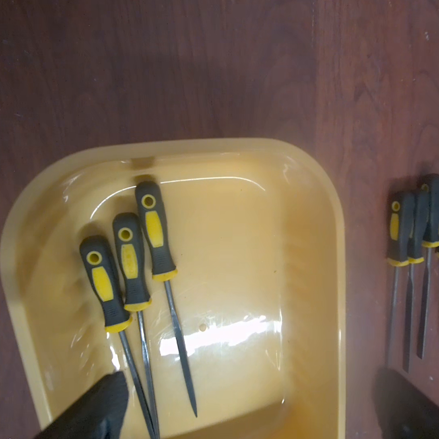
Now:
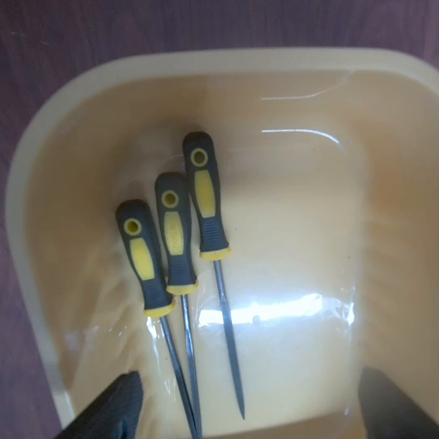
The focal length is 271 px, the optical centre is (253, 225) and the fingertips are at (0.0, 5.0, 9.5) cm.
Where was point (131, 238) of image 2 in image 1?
[93, 267]
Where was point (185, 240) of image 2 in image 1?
[139, 266]
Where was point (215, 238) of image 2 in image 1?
[164, 263]
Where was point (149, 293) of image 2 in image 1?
[108, 312]
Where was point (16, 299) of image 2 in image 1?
out of view
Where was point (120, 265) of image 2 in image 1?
[83, 290]
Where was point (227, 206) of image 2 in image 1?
[173, 237]
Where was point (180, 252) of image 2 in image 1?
[135, 276]
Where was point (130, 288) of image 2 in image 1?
[92, 309]
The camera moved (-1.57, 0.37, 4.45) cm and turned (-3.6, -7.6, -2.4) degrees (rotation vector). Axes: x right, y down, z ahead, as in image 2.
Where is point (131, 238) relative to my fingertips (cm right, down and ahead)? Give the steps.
In image 1: (93, 267)
Lens distortion: small
Without the rotation = (93, 267) rotated by (3.6, 7.6, 2.4) degrees = (138, 242)
Disparity in x = 138 - 131 = 7 px, too small to triangulate
Depth by eye ≈ 13.6 cm
Right of the camera = (x - centre x) * depth / focal length = (131 - 253) * 13.6 / 271 = -6.1 cm
Down from the camera = (y - centre y) * depth / focal length = (238 - 225) * 13.6 / 271 = 0.7 cm
Offset = (right, down, depth) - fingertips = (-6.1, 0.7, 13.6) - (0.0, 5.0, 9.5) = (-6.1, -4.3, 4.1) cm
Between the fingers? no
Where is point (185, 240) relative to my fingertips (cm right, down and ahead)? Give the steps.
In image 1: (139, 266)
Lens distortion: small
Without the rotation = (139, 266) rotated by (3.6, 7.6, 2.4) degrees = (179, 243)
Disparity in x = 179 - 185 = -6 px, too small to triangulate
Depth by eye ≈ 14.3 cm
Right of the camera = (x - centre x) * depth / focal length = (185 - 253) * 14.3 / 271 = -3.6 cm
Down from the camera = (y - centre y) * depth / focal length = (240 - 225) * 14.3 / 271 = 0.8 cm
Offset = (right, down, depth) - fingertips = (-3.6, 0.8, 14.3) - (0.0, 5.0, 9.5) = (-3.6, -4.2, 4.8) cm
Between the fingers? no
